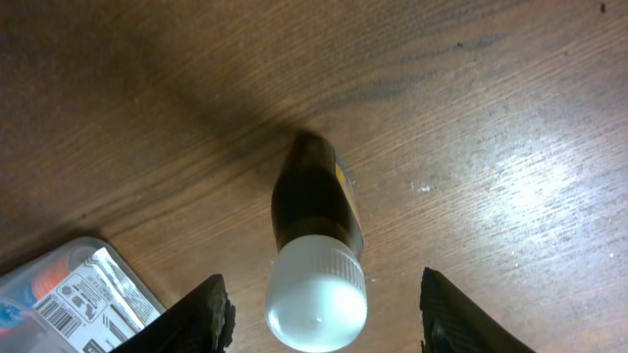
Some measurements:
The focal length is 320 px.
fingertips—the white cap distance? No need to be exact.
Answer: 0.01 metres
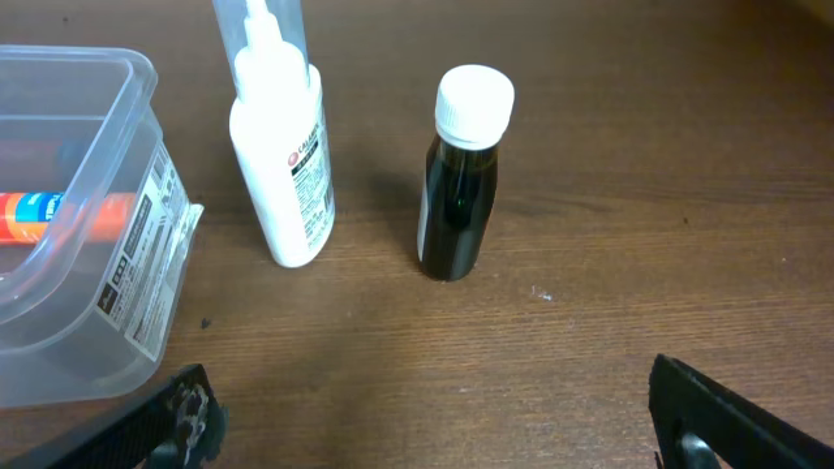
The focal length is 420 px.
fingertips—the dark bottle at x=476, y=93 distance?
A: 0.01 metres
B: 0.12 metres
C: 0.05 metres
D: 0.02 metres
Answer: B
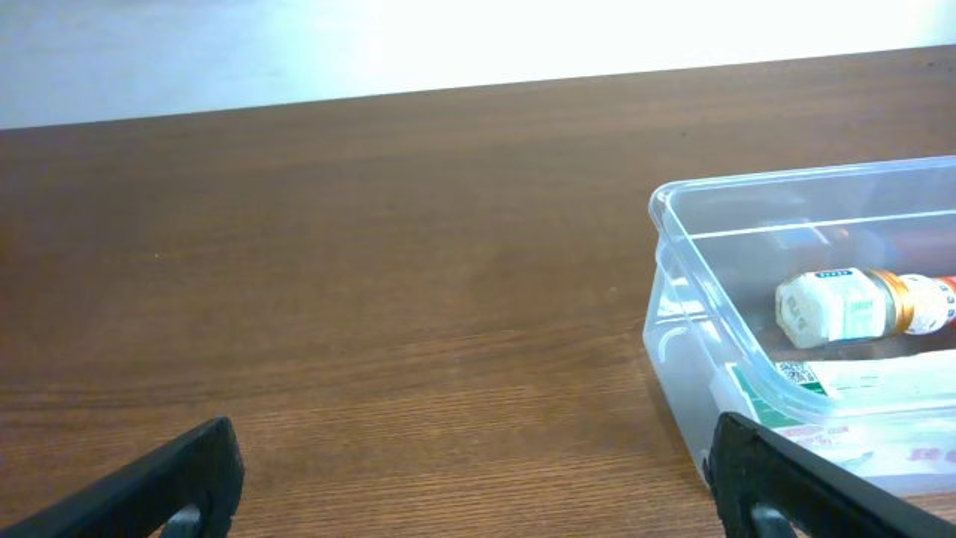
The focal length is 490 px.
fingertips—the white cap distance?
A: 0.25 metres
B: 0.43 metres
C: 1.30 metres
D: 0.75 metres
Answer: A
